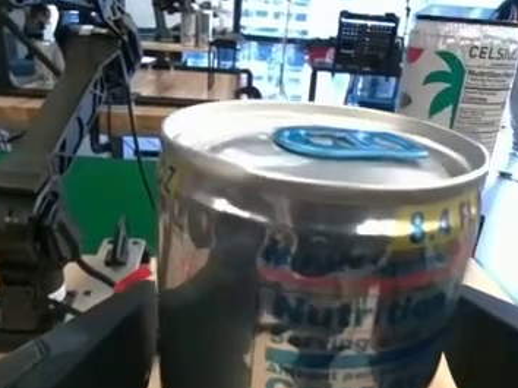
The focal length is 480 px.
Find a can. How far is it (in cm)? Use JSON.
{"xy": [319, 196], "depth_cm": 6.7}
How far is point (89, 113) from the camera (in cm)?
48.7
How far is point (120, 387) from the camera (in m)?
0.083
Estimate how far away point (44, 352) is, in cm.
7.1
